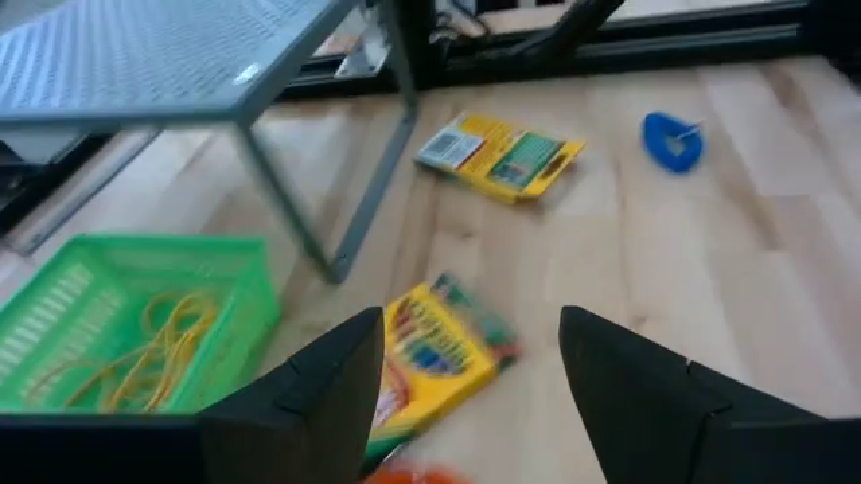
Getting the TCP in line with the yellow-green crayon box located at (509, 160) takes 4.5 centimetres right and 0.4 centimetres up.
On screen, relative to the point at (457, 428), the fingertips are higher.
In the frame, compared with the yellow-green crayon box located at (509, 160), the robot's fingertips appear lower.
